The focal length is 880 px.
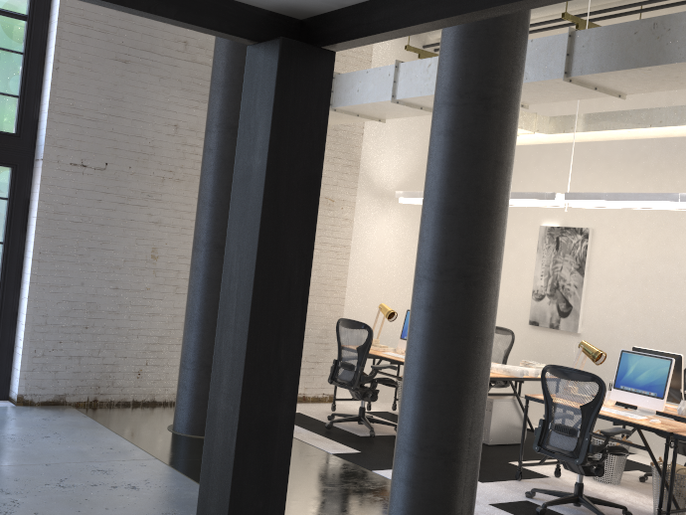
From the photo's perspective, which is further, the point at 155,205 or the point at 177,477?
the point at 155,205

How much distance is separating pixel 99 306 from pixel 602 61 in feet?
17.3

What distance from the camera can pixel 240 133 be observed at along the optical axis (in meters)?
2.17

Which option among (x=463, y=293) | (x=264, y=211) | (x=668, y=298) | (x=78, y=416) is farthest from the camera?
(x=668, y=298)

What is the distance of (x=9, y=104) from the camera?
8.22m

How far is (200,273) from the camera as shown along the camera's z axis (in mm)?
7722

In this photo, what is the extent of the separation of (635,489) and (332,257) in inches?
164

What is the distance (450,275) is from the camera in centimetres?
519

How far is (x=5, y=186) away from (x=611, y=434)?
19.0 ft

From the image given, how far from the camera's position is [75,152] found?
829 centimetres

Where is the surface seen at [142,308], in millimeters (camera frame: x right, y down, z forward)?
(-2003, 512, 8776)

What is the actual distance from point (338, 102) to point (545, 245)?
378 cm

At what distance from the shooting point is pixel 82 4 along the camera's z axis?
823 cm

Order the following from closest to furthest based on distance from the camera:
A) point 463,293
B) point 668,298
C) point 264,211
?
1. point 264,211
2. point 463,293
3. point 668,298

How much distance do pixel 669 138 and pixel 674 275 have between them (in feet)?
4.71

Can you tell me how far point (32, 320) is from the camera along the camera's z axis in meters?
8.15

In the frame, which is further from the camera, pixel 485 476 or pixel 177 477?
pixel 485 476

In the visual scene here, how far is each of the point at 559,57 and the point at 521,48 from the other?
1.93 feet

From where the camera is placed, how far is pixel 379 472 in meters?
7.10

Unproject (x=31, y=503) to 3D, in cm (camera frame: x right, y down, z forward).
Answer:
(-190, 150, 533)

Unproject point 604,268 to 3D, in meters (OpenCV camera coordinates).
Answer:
(2.88, 0.13, 9.73)

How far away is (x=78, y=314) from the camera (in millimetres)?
8397
